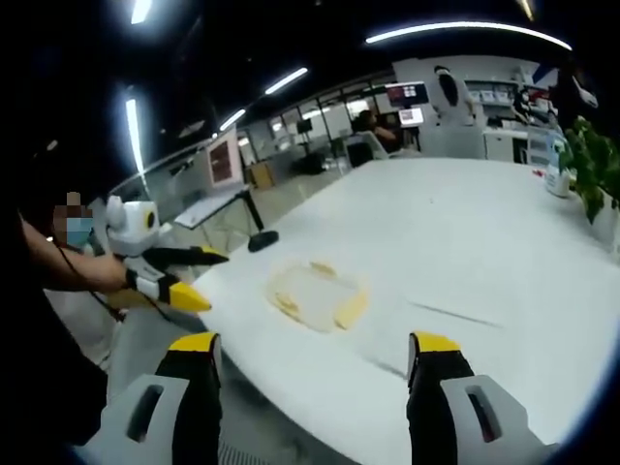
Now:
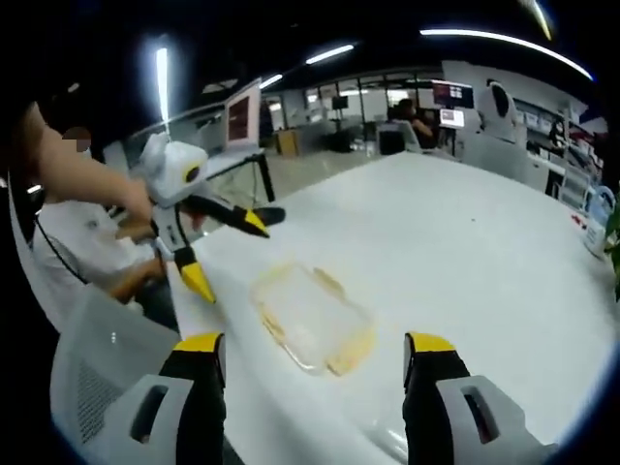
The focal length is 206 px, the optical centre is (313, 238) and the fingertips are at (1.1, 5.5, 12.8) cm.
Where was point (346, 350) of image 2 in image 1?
[345, 312]
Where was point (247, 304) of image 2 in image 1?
[264, 300]
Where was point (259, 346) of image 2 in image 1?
[278, 326]
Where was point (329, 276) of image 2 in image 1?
[323, 265]
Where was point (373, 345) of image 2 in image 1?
[366, 304]
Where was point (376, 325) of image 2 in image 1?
[366, 290]
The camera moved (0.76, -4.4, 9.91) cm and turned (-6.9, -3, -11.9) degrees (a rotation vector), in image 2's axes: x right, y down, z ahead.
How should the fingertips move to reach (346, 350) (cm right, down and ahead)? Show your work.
In image 1: (345, 312)
Lens distortion: too large to triangulate
Depth by eye: about 21.1 cm
Right of the camera: about 3.8 cm
Down from the camera: about 12.9 cm
Offset = (right, down, depth) - fingertips = (3.8, 12.9, 21.1) - (1.1, 5.5, 12.8) = (2.7, 7.4, 8.3) cm
Would the fingertips close on that exact spot? no
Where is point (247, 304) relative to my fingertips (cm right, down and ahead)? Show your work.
In image 1: (264, 300)
Lens distortion: small
With the camera's turn undone = (264, 300) rotated by (6.9, 3, 11.9) degrees = (268, 264)
Parallax in y = 264 - 304 = -40 px
Pixels from centre = 264 - 238 = 26 px
Depth = (focal length * move down - pixels from centre * move ahead) / parallax = (206 * (-4.4) - 26 * 9.91) / (-40) = (-906.4 - 257.66) / (-40) = -1164.06 / (-40) = 29.1 cm
Right of the camera: about -10.0 cm
Down from the camera: about 10.0 cm
Offset = (right, down, depth) - fingertips = (-10.0, 10.0, 29.1) - (1.1, 5.5, 12.8) = (-11.1, 4.5, 16.3) cm
Would the fingertips close on that exact spot? no
